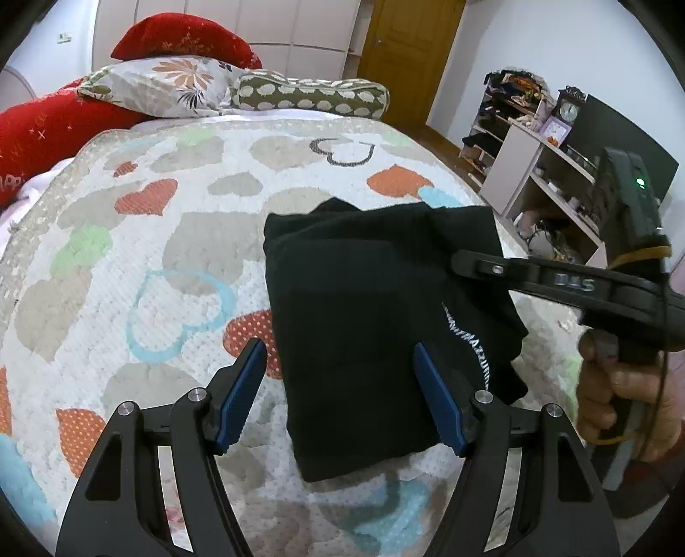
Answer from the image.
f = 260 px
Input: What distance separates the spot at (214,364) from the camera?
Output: 15.6 cm.
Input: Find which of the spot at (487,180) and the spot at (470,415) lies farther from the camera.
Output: The spot at (487,180).
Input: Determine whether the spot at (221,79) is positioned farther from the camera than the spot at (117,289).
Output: Yes.
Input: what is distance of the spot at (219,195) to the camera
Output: 27.9 cm.
